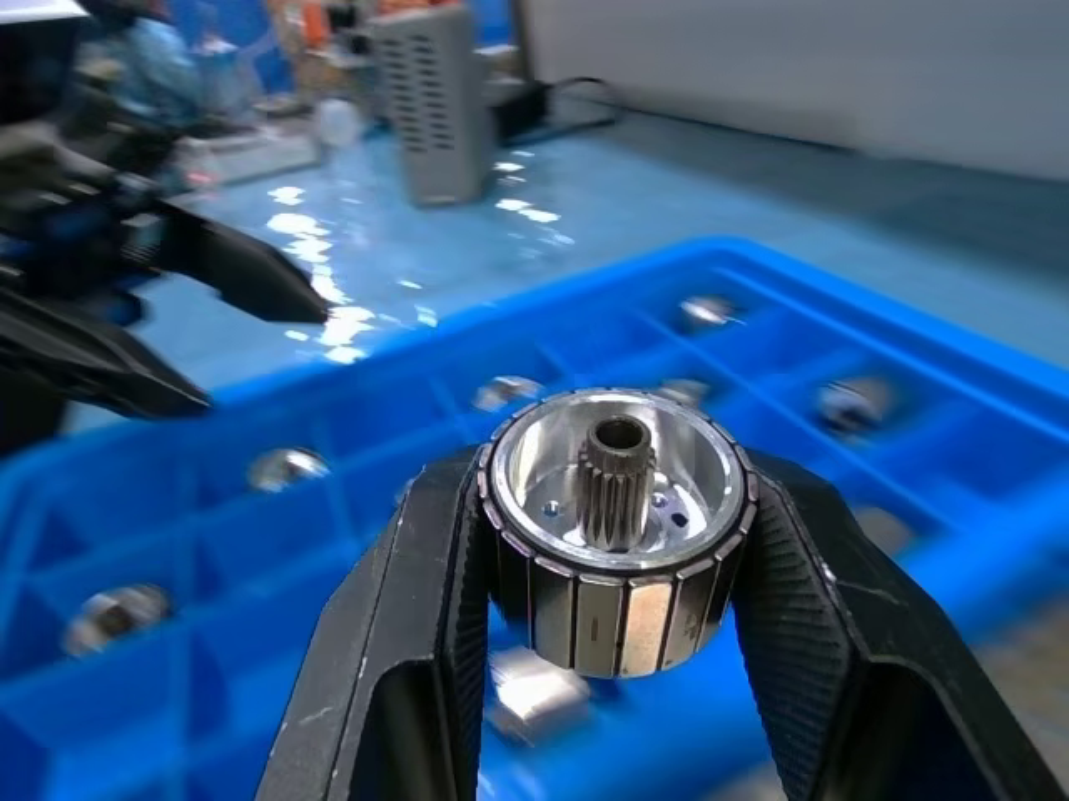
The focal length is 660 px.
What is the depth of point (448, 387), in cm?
27.8
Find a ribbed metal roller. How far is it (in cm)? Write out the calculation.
Position in the image: (618, 493)
Edges: (604, 389), (644, 673)
Apparent size = sqrt((644 - 604)^2 + (673 - 389)^2) = 287 px
True size: about 3.8 cm
Depth = focal length * true size / apparent size = 660 * 3.8 / 287 = 8.7 cm
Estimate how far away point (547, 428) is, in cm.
9.1
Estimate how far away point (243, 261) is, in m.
0.22
